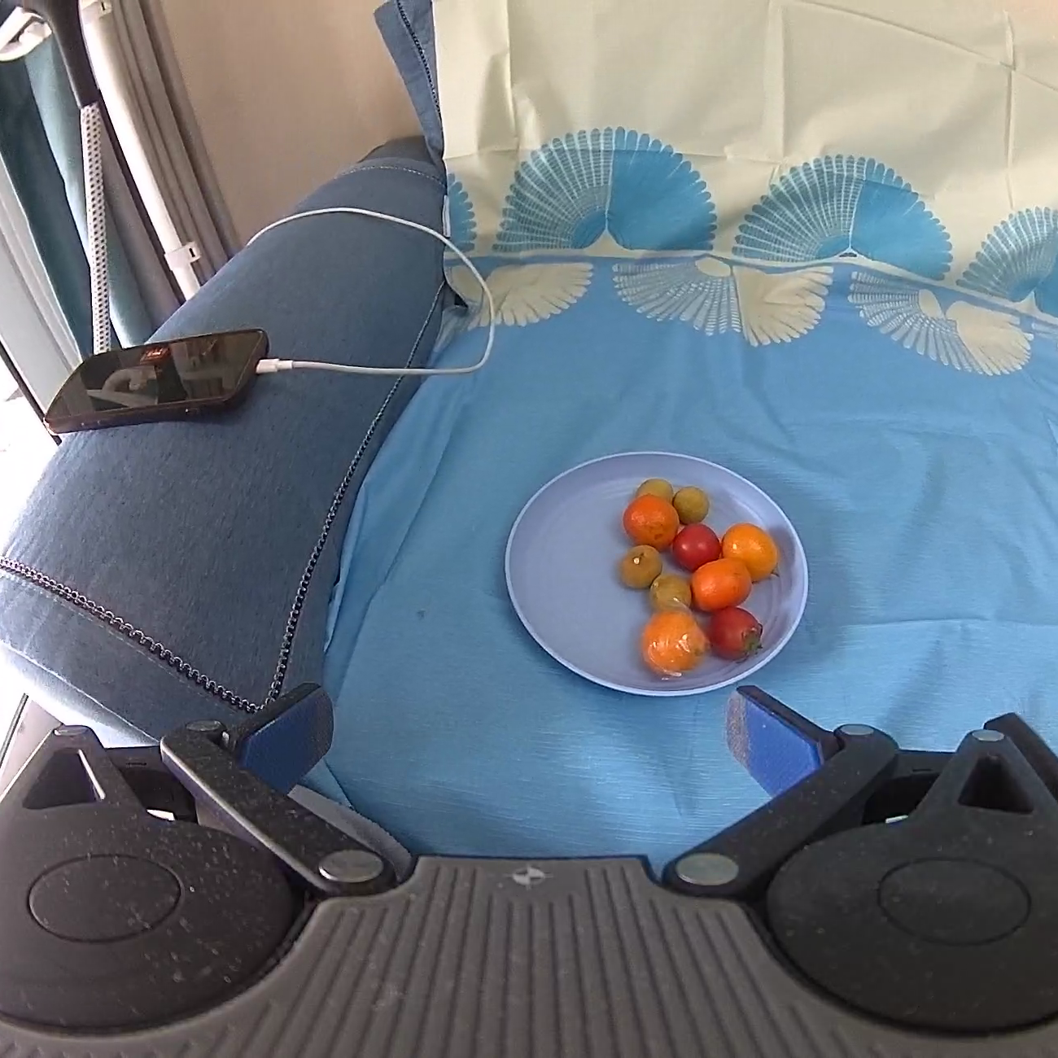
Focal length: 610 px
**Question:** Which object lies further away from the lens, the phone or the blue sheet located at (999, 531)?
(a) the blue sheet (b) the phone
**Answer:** a

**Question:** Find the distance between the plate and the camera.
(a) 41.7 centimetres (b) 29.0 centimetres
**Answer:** a

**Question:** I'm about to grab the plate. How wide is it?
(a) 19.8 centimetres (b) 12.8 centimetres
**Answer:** a

